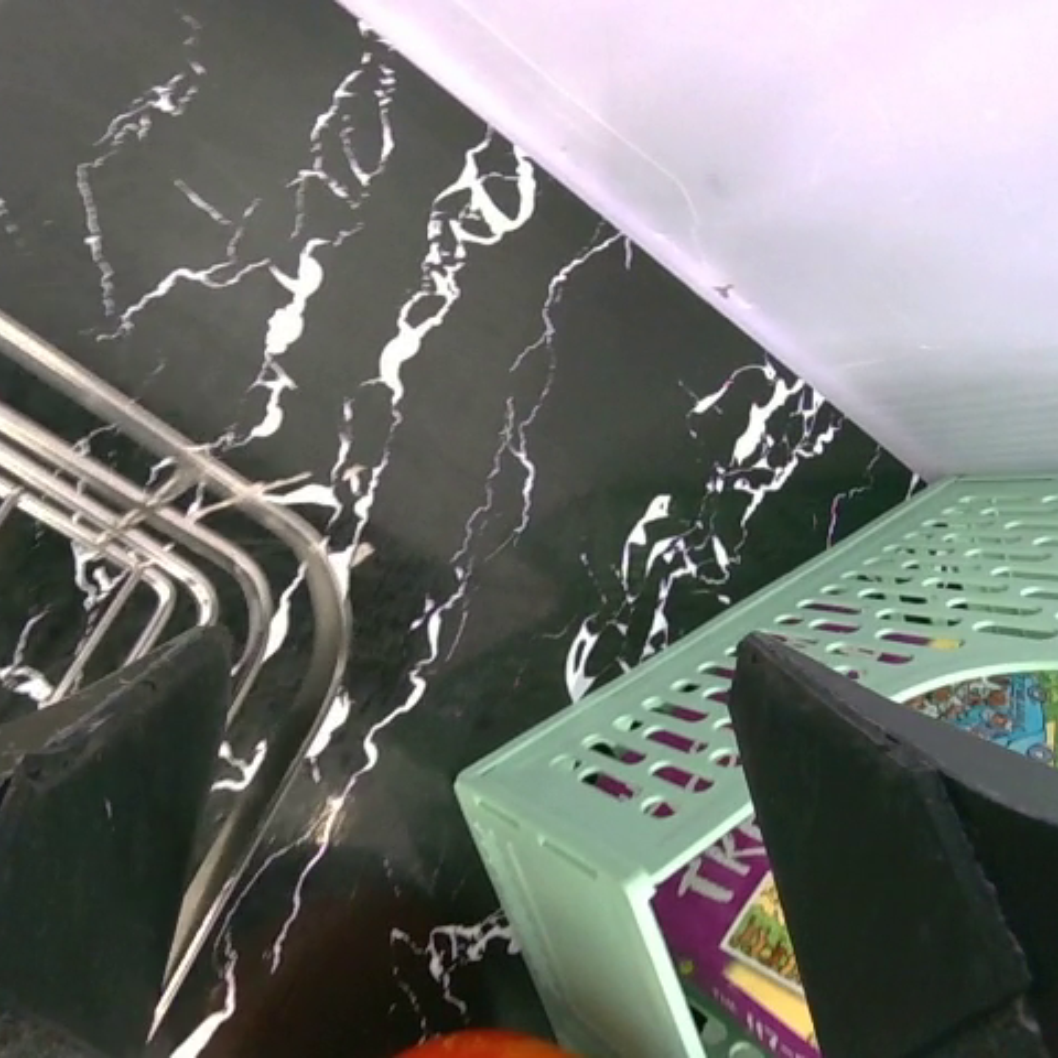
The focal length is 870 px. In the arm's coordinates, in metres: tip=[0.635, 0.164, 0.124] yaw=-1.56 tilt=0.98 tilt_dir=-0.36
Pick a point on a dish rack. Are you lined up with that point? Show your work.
Dish rack: pixel (137, 527)
Spot straight below the gripper: (303, 616)
Offset right in the image ≈ -0.044 m
Offset up in the image ≈ 0.024 m
Image right, in the arm's axes = (cos(yaw), sin(yaw)) = (cos(-1.56), sin(-1.56)) = (0.011, -1.000)
Image up, in the arm's axes = (-sin(yaw), cos(yaw)) = (1.000, 0.011)
Move = offset right * image right + offset up * image up = -0.044 * (0.011, -1.000) + 0.024 * (1.000, 0.011) = (0.024, 0.044) m
New position = tip + move = (0.635, 0.164) + (0.024, 0.044) = (0.659, 0.208) m
Distance to move = sqrt(0.024^2 + 0.044^2) = 0.050 m
Lined up (within 0.02 m)? 0.050 >= 0.02, so no
